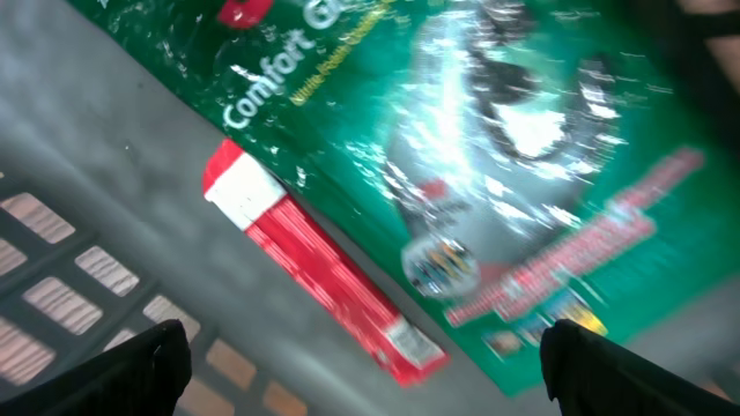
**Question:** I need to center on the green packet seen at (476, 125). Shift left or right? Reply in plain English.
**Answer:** Right, judging by the image.

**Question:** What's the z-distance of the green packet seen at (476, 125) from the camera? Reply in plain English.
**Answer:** Depth: 0.148 meters.

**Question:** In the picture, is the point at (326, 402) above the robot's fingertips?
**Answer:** No.

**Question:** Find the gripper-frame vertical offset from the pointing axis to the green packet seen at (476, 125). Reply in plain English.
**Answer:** 0.037 meters up in the tool frame.

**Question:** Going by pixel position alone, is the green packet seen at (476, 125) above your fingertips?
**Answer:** Yes.

